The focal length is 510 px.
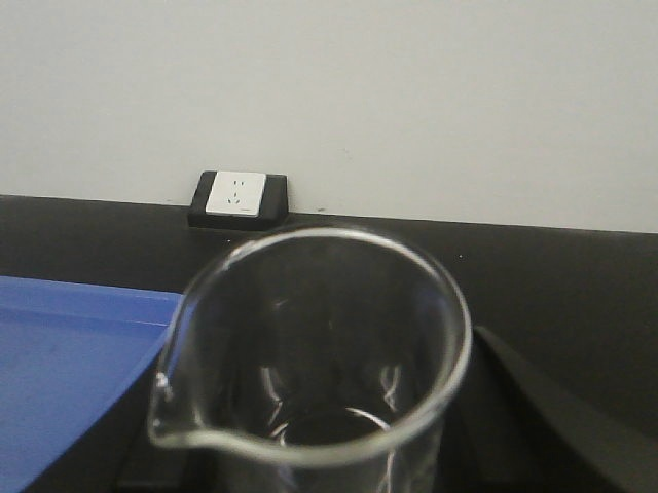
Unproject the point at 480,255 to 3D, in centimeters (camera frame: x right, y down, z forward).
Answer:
(22.1, 3.8, 73.1)

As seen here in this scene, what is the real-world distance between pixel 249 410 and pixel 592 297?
61.9 centimetres

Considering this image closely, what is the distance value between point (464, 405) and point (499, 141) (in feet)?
2.492

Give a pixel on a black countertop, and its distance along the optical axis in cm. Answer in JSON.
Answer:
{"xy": [576, 276], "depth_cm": 67.6}

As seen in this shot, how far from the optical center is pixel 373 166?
83.9 cm

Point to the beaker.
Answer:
(314, 344)

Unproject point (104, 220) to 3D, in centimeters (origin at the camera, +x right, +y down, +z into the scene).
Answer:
(-36.9, -1.5, 84.7)

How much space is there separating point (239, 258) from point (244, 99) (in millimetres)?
753

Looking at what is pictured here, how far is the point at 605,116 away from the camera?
0.752 m

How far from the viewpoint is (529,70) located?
743mm

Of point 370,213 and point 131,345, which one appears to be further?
point 370,213

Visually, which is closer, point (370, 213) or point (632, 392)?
point (632, 392)

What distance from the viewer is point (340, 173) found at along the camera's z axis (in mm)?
852

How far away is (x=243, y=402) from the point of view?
114 mm

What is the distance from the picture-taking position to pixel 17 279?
0.592 meters

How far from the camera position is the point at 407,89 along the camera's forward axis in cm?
78.2

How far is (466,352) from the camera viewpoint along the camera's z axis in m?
0.094

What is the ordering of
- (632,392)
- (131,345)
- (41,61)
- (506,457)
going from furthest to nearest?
(41,61), (131,345), (632,392), (506,457)

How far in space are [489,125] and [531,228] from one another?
178 millimetres
